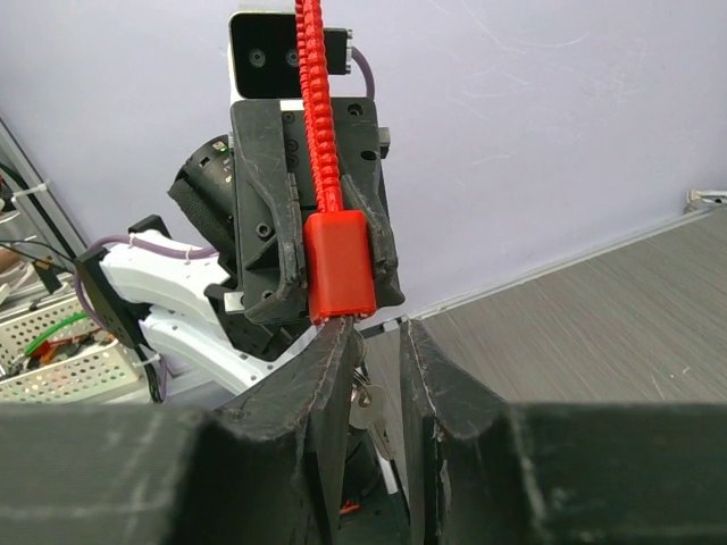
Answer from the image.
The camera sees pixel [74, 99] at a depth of 57.4 cm.
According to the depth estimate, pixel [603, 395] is 52.3 cm from the camera.
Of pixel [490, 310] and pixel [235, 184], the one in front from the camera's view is pixel [235, 184].
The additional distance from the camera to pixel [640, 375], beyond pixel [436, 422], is 46.1 cm.
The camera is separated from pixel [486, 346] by 63.9 cm.
